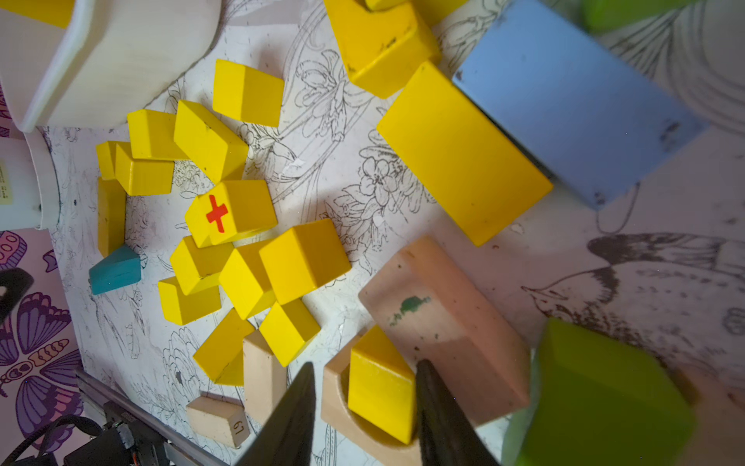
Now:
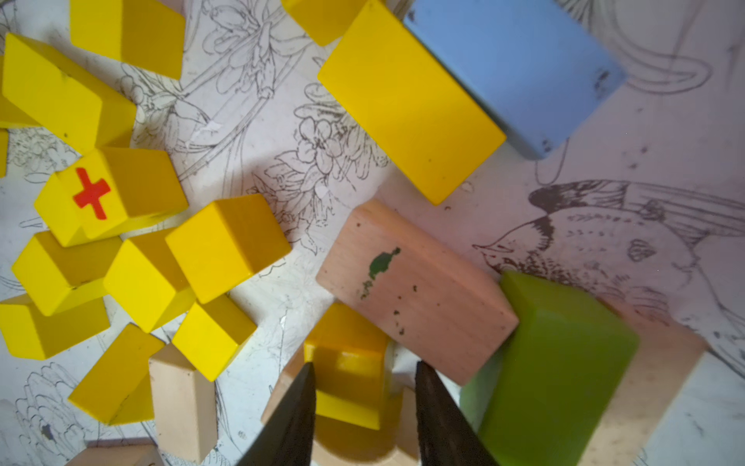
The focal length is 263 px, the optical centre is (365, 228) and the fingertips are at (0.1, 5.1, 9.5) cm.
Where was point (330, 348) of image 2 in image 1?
[371, 363]
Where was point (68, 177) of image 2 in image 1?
[204, 201]
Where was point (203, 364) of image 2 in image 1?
[278, 352]
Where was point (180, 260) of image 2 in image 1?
[267, 269]
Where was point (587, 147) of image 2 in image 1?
[664, 196]
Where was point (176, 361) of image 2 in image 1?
[260, 345]
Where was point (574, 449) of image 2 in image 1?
out of view
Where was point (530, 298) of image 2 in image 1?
[561, 358]
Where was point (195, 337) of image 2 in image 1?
[274, 329]
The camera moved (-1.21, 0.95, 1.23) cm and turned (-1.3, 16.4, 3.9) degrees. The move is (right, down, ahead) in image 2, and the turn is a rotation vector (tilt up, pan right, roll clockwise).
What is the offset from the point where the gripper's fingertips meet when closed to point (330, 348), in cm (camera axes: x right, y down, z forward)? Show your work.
Same point in image 1: (371, 363)
Lens distortion: small
Without the rotation = (371, 363) rotated by (1.3, -16.4, -3.9) degrees = (304, 361)
Parallax in x = 304 - 330 = -26 px
Pixels from centre = 304 - 365 = -61 px
Depth = (focal length * move right - pixels from centre * move ahead) / parallax = (263 * (-1.21) - (-61) * 1.23) / (-26) = (-318.23 - (-75.03)) / (-26) = -243.2 / (-26) = 9.4 cm
Right of the camera ~ -1.2 cm
Down from the camera ~ 4.0 cm
Offset = (right, down, depth) - fingertips = (-1.2, 4.0, 9.4) - (0.1, 5.1, 9.5) = (-1.3, -1.1, -0.1) cm
Between the fingers? maybe
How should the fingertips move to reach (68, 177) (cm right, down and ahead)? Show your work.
Same point in image 1: (204, 201)
Lens distortion: small
Without the rotation = (204, 201) rotated by (1.3, -16.4, -3.9) degrees = (71, 204)
Parallax in y = 204 - 177 = 27 px
Pixels from centre = 204 - 228 = -24 px
Depth = (focal length * move down - pixels from centre * move ahead) / parallax = (263 * 0.95 - (-24) * 1.23) / 27 = (249.85 - (-29.52)) / 27 = 279.37 / 27 = 10.3 cm
Right of the camera = (x - centre x) * depth / focal length = (68 - 365) * 10.3 / 263 = -11.6 cm
Down from the camera = (y - centre y) * depth / focal length = (177 - 228) * 10.3 / 263 = -2.0 cm
Offset = (right, down, depth) - fingertips = (-11.6, -2.0, 10.3) - (0.1, 5.1, 9.5) = (-11.7, -7.1, 0.8) cm
Between the fingers? no
